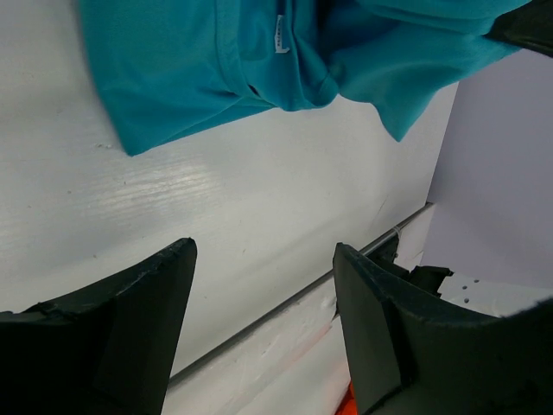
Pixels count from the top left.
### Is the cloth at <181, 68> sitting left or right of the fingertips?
The lateral correction needed for the cloth at <181, 68> is to the left.

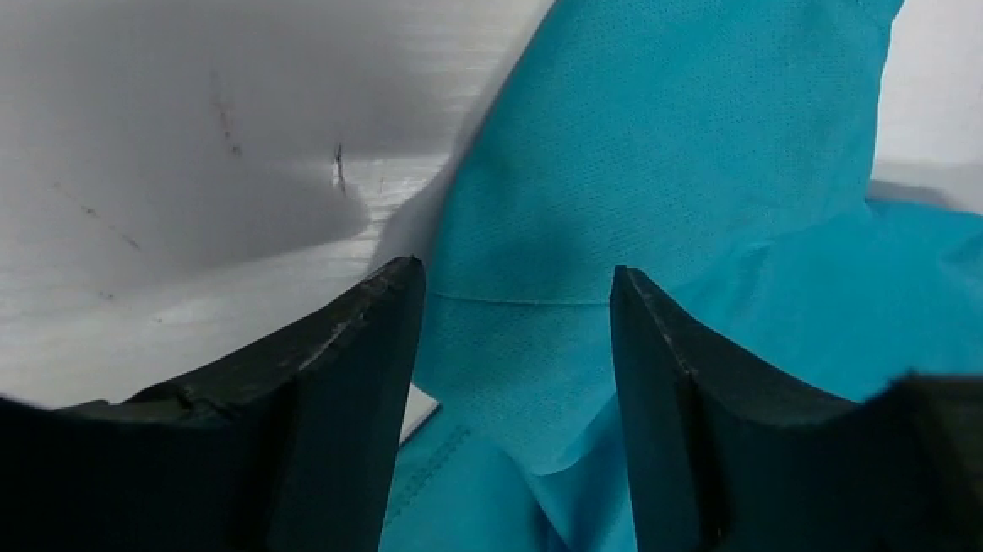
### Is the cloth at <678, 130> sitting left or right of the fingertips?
The lateral correction needed for the cloth at <678, 130> is to the right.

